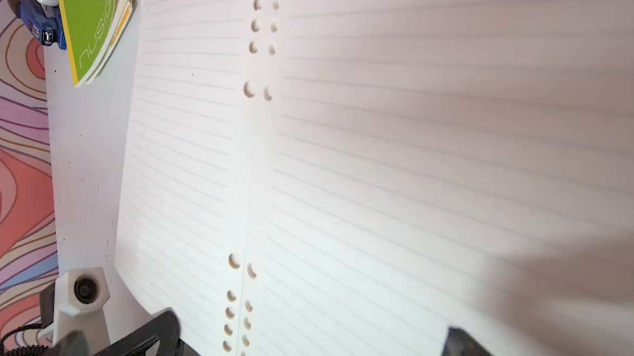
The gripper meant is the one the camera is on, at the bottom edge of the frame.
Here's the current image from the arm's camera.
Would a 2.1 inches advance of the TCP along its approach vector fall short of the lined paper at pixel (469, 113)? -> no
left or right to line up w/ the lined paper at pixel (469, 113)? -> right
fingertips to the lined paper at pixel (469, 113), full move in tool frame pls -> right by 2.4 inches, up by 1.8 inches, forward by 1.6 inches
